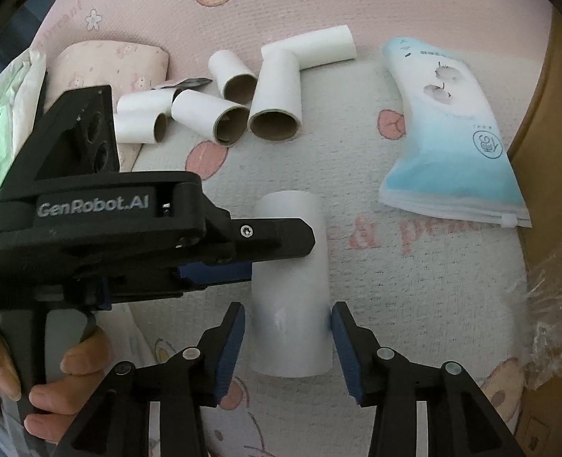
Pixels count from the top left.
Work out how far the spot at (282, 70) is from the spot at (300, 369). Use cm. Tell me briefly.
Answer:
Best guess: 23.1 centimetres.
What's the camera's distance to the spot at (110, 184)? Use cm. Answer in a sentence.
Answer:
It's about 4.9 centimetres away.
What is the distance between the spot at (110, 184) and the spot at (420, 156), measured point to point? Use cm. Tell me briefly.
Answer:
Just about 14.2 centimetres.
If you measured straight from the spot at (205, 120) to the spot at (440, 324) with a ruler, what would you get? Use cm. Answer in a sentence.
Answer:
The distance is about 24.9 centimetres.
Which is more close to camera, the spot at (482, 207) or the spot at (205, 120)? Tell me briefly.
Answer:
Going with the spot at (482, 207).
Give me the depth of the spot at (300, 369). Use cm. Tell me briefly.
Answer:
Estimated at 10.2 centimetres.
